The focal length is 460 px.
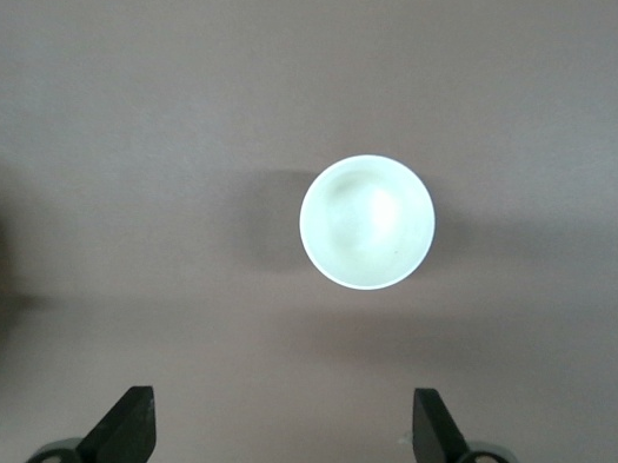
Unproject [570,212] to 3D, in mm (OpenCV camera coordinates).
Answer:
(198, -14, 342)

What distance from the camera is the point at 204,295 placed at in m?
0.351

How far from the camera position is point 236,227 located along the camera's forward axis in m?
0.346

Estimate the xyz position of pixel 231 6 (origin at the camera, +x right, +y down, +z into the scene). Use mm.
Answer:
(-56, -163, 332)

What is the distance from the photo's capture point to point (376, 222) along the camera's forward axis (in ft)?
1.091

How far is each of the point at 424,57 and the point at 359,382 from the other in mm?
251

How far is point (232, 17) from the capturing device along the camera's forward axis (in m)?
0.333

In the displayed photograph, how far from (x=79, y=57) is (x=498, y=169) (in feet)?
1.053

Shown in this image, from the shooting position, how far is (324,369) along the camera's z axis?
355 mm

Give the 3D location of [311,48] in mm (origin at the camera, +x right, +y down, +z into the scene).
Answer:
(2, -133, 334)

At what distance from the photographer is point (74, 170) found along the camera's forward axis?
0.344 m

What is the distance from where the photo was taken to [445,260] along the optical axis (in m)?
0.347

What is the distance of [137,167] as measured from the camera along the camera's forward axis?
0.343 metres

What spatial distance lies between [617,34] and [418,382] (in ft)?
0.974

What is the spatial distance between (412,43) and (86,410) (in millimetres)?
379

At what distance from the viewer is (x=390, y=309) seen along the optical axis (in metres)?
0.351

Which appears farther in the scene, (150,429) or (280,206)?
(280,206)

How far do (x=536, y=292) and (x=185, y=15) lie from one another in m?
0.334

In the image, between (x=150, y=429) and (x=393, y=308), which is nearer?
(x=150, y=429)

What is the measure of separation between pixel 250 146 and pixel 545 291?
0.251 metres
